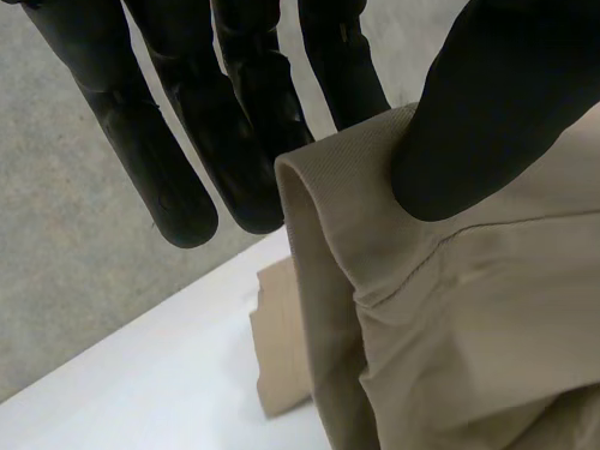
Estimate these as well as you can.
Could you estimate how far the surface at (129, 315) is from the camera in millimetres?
658
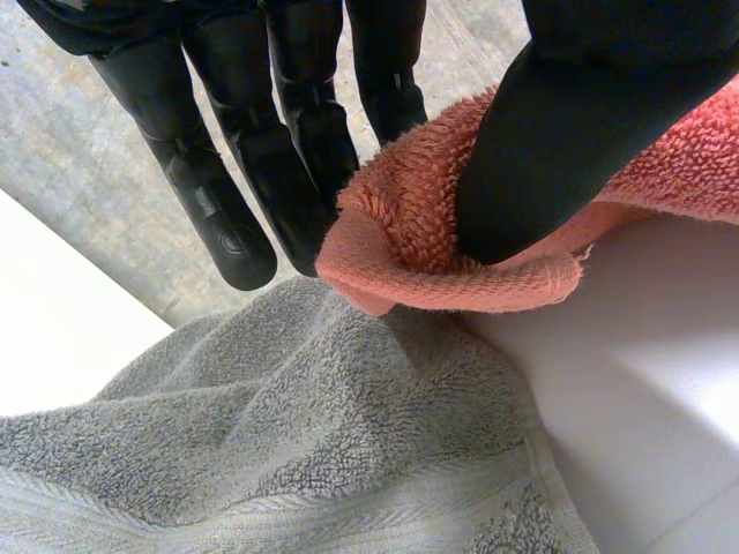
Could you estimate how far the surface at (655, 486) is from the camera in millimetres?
148
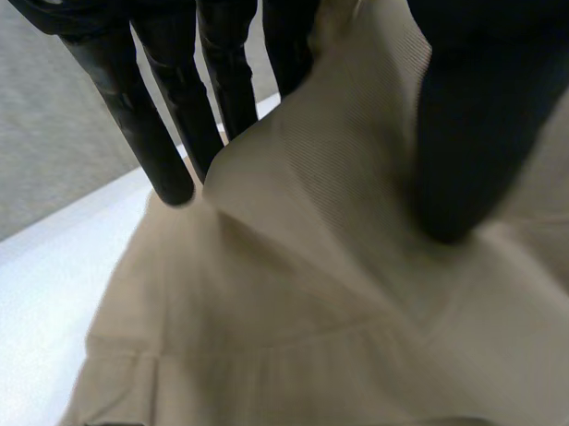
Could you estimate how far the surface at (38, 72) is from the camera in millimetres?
554
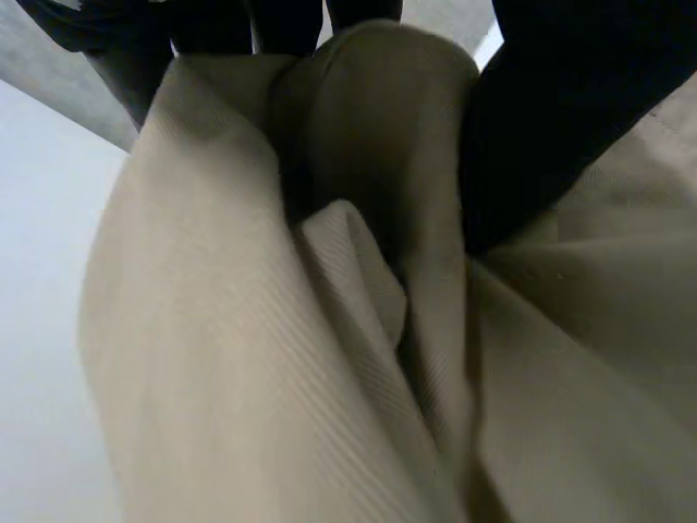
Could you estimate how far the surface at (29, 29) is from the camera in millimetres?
440
